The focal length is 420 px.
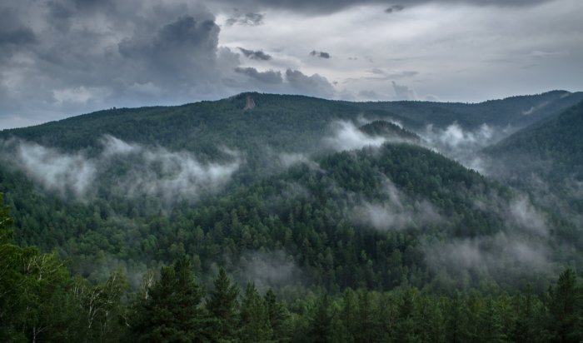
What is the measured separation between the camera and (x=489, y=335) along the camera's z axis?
3916 cm

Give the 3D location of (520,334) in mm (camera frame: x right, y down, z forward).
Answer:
(26721, 18962, 49156)

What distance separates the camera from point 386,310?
56906 millimetres

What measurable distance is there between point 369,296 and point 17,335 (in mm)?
49336

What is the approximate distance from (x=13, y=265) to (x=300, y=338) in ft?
123

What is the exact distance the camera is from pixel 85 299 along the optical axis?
45344 mm

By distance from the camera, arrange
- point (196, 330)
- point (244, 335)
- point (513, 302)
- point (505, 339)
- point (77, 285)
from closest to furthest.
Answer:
point (196, 330) < point (244, 335) < point (505, 339) < point (77, 285) < point (513, 302)

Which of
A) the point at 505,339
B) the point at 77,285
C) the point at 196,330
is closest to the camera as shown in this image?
the point at 196,330

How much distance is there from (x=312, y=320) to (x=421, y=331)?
1258 cm

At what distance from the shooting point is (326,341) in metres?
50.1

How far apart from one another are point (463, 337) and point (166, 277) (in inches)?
1358

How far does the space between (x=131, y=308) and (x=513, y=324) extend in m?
41.9

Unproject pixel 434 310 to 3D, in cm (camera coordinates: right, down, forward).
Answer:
(1622, 1575, 4794)

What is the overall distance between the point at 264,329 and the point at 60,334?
62.7ft

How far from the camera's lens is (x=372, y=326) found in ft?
177

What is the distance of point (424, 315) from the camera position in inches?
1930

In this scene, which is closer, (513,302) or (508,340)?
(508,340)

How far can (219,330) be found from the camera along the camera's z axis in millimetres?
33438

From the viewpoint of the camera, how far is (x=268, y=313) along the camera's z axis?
49719 mm

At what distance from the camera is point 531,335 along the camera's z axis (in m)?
44.4

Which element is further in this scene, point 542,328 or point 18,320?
point 542,328

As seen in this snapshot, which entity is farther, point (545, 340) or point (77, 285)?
point (77, 285)

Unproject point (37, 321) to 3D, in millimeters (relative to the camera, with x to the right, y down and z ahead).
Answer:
(-16803, 9928, 27875)
